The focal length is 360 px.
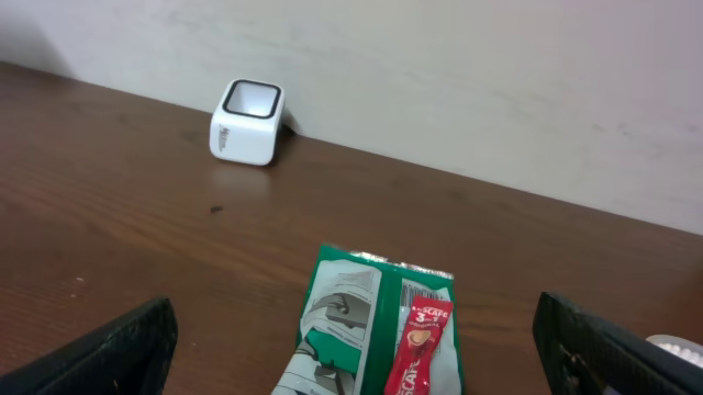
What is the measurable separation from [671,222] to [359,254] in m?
0.573

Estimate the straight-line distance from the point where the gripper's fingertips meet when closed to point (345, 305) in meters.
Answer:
0.192

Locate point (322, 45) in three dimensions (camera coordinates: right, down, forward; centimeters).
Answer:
(-4.0, -23.4, 55.4)

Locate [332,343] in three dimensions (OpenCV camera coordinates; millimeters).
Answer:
(-11, 101, 243)

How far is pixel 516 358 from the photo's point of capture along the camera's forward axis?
12.03 inches

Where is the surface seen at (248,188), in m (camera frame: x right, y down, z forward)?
(-0.126, -0.010, 0.453)

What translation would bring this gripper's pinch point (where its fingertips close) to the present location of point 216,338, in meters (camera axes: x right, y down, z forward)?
(-0.099, 0.073, 0.174)

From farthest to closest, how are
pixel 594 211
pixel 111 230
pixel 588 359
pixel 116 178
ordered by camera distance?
pixel 594 211 → pixel 116 178 → pixel 111 230 → pixel 588 359

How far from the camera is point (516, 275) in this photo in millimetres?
404

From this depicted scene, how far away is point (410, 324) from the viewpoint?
0.283 m

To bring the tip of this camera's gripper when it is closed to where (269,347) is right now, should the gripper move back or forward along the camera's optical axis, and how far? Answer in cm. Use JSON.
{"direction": "forward", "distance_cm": 17.6}

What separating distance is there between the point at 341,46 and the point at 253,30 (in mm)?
143

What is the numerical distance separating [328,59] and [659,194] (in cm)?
57.7

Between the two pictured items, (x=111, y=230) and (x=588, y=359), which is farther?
(x=111, y=230)

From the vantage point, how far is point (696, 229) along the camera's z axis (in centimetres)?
59.0

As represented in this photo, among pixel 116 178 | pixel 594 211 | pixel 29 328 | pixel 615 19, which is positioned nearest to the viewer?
pixel 29 328

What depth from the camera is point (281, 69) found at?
583 millimetres

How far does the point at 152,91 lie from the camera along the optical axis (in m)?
0.644

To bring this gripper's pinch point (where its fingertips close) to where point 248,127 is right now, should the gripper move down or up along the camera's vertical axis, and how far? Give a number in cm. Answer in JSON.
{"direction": "up", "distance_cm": 12.6}

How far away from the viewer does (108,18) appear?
23.42 inches

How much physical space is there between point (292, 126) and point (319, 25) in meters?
0.171

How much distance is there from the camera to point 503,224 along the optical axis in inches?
19.69

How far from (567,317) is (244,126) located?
1.489 feet

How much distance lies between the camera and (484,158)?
1.945 feet

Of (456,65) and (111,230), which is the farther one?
(456,65)

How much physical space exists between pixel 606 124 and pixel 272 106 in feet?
1.644

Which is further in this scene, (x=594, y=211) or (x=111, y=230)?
(x=594, y=211)
